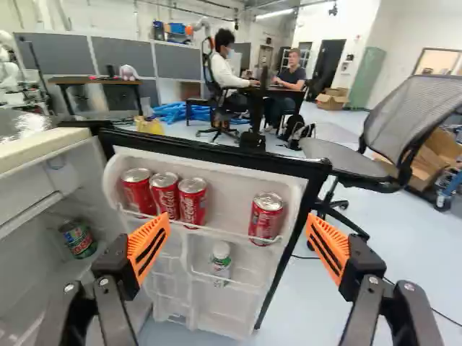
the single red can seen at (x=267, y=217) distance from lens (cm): 31.2
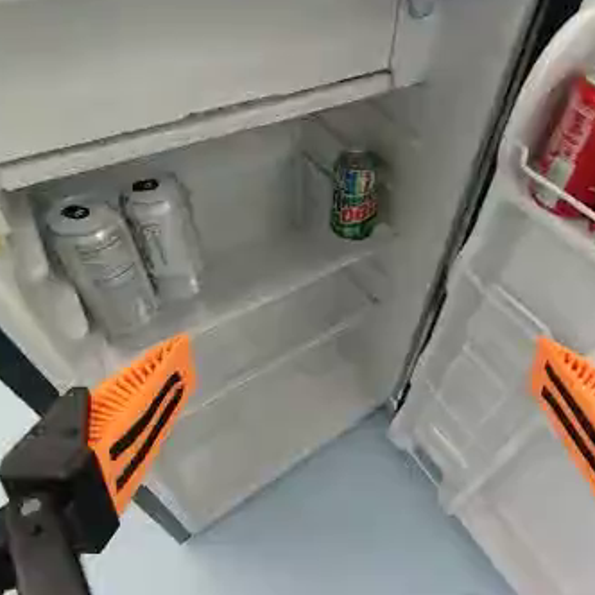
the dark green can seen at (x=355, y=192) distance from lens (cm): 54.7
